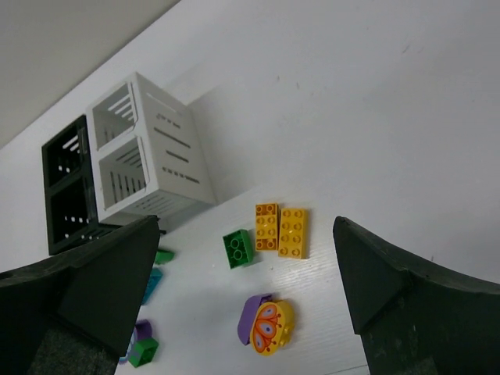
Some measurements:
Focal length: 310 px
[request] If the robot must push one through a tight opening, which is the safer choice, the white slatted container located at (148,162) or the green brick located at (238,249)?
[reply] The green brick.
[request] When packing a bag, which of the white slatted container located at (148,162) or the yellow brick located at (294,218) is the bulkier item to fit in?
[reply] The white slatted container.
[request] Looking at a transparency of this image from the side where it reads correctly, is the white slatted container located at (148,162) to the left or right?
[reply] Left.
